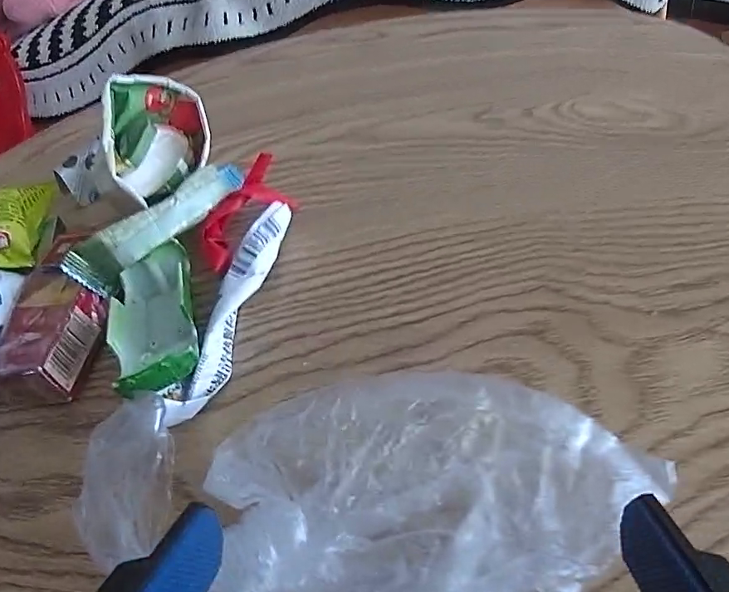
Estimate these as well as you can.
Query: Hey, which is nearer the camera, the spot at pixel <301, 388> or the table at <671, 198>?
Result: spot at pixel <301, 388>
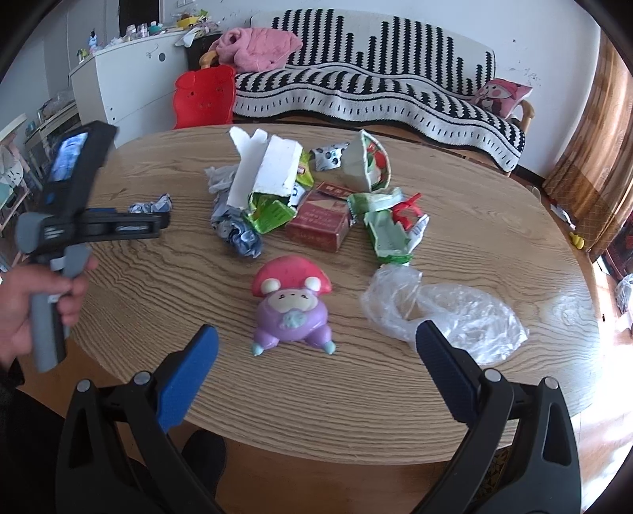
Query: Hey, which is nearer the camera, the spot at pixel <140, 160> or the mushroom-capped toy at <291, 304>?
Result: mushroom-capped toy at <291, 304>
